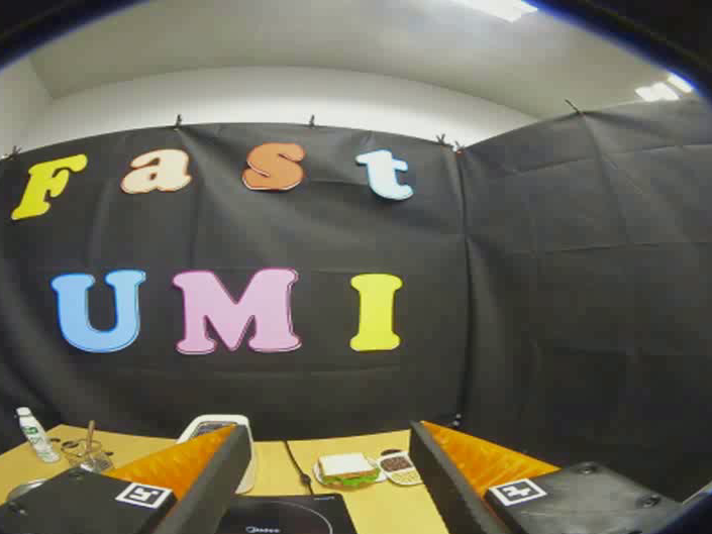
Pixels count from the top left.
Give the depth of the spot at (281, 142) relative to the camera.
Somewhere near 0.838 m.
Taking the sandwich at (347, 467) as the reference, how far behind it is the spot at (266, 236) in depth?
by 0.325 m
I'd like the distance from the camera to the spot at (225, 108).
Its depth is about 0.882 m.
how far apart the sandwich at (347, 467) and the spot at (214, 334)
Just about 0.486 m.
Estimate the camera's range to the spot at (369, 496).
Roughly 0.393 m from the viewpoint.
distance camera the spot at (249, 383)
Somewhere near 0.693 m.
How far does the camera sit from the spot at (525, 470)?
The depth is 0.070 m.
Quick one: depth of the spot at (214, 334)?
Its depth is about 0.694 m.
